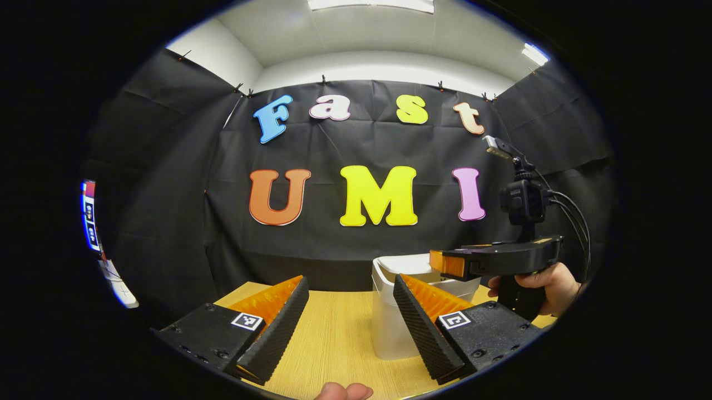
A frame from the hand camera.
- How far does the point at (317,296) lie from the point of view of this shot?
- 602mm from the camera.
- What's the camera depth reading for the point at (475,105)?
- About 755mm from the camera.
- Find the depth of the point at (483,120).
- Around 736mm.
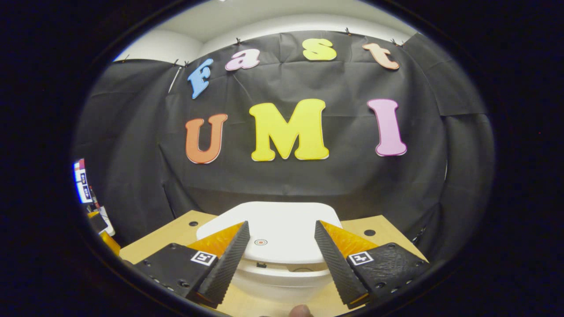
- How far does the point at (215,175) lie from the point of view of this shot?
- 682mm from the camera.
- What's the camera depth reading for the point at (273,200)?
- About 650mm from the camera.
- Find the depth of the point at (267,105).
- Around 595mm.
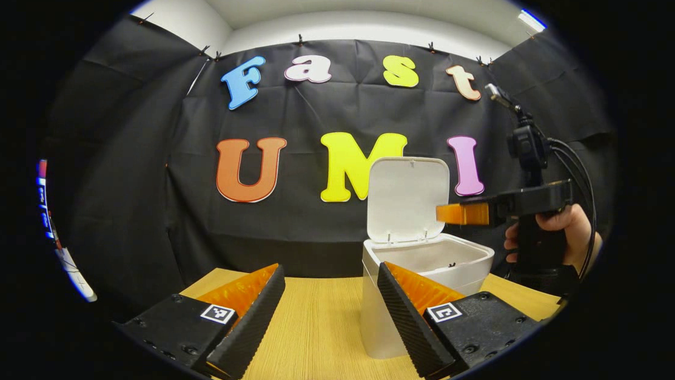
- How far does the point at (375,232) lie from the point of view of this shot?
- 374mm from the camera.
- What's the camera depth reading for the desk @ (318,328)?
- About 351mm from the camera.
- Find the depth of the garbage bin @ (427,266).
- Around 370mm.
